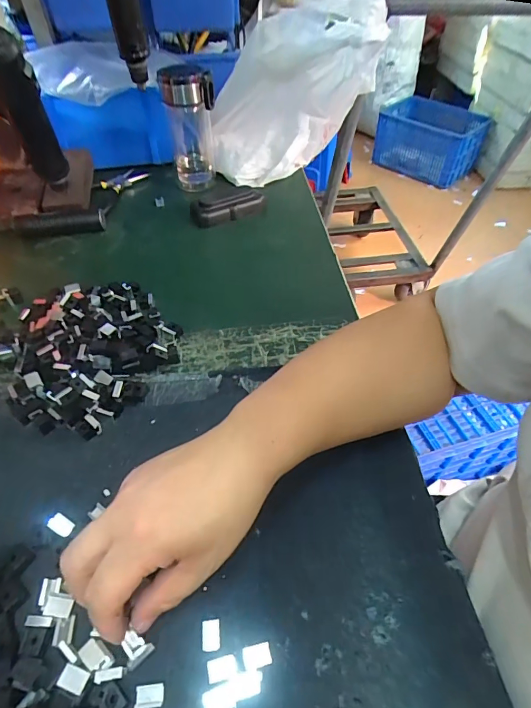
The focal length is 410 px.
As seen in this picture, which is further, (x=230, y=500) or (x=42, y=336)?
(x=42, y=336)

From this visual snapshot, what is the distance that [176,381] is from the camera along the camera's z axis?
0.41 meters

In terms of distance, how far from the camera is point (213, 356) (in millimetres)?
434

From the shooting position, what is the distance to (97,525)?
0.24 m

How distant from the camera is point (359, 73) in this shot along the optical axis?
1.920 feet

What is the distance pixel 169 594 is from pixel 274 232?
490 mm

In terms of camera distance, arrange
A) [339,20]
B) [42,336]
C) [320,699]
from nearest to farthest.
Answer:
[320,699] < [42,336] < [339,20]

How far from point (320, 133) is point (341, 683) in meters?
0.71

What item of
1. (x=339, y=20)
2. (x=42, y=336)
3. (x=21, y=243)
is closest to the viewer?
(x=42, y=336)

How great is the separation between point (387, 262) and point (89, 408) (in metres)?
1.31

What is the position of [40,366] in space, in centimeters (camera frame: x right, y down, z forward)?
(-21.6, 1.2, 39.7)

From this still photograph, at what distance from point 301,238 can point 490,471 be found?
848 millimetres

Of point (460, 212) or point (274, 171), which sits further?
point (460, 212)

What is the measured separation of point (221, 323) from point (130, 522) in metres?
0.41

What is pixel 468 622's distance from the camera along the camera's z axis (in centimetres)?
26.9

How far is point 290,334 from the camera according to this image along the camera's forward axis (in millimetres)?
452

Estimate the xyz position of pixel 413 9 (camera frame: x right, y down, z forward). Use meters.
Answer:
(0.278, -0.648, 0.785)

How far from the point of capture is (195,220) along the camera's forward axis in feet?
1.96

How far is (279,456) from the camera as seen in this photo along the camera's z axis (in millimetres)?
275

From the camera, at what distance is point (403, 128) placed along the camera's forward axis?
7.119ft

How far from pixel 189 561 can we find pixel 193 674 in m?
0.08

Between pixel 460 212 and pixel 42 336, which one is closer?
pixel 42 336

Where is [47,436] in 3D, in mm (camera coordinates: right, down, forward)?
(-193, 73, 366)
